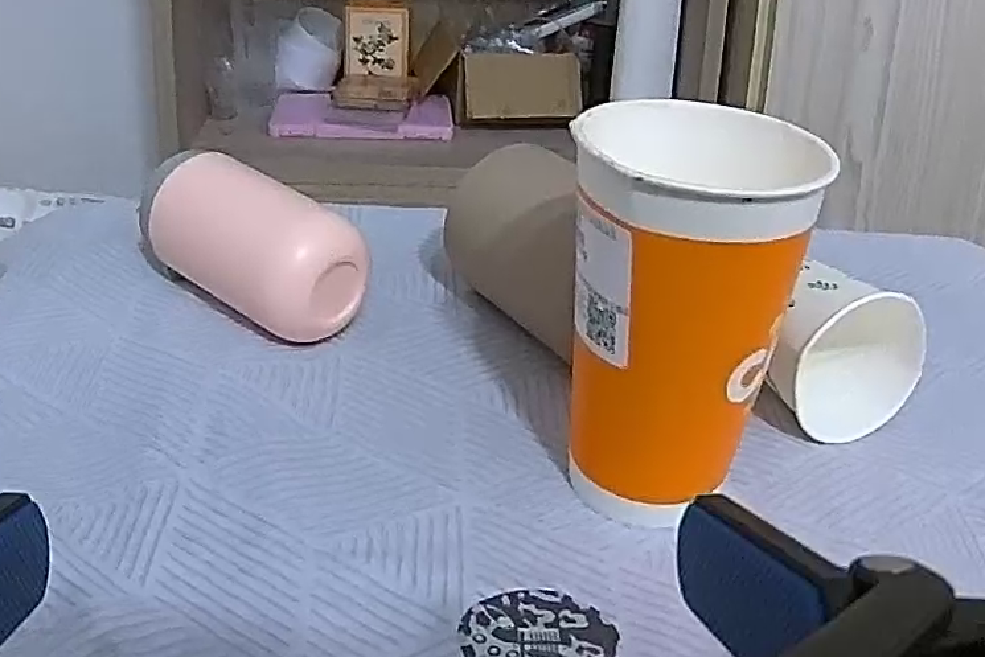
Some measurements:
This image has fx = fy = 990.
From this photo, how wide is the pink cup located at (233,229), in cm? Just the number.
5.8

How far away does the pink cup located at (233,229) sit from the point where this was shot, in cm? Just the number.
42.8

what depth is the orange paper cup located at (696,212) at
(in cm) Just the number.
26.7

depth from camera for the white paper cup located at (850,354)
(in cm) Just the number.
37.5

